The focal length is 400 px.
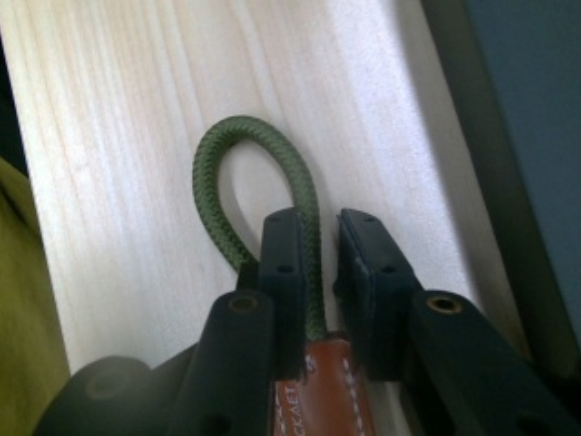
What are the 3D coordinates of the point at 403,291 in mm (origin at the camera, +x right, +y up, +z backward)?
(20, -13, -71)

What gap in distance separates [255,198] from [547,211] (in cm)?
7.9

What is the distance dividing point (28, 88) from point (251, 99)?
77mm

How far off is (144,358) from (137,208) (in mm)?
46

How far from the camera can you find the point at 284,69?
0.117 m

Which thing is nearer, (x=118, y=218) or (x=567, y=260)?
(x=567, y=260)

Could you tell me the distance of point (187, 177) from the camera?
12.0 centimetres

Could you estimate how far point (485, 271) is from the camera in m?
0.105

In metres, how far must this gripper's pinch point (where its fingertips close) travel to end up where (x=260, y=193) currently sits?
0.021

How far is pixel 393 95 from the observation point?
11.2cm

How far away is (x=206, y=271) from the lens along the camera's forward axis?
0.384ft

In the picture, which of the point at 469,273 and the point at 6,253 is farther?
the point at 6,253

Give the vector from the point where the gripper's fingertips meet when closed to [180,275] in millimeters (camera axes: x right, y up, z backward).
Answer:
(-40, -11, -6)

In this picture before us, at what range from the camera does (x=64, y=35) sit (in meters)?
0.129

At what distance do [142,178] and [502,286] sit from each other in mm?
108

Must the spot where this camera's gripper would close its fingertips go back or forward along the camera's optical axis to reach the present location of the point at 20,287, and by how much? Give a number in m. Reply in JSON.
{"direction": "forward", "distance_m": 0.061}

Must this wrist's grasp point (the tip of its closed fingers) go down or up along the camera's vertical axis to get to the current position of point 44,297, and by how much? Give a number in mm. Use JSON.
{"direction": "down", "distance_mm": 30}

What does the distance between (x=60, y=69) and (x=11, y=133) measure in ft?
0.415

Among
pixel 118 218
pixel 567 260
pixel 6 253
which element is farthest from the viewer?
pixel 6 253

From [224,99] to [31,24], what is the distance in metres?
0.074

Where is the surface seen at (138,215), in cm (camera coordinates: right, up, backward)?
(-4.7, 0.1, -12.1)

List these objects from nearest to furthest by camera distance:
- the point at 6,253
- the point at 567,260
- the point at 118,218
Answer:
the point at 567,260 → the point at 118,218 → the point at 6,253

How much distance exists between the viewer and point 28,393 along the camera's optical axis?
6.49 inches

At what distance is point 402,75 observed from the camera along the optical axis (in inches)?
4.42

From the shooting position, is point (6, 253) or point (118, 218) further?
point (6, 253)

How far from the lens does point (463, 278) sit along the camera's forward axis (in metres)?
0.106

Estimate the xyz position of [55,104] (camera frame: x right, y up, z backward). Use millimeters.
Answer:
(-77, 37, -128)
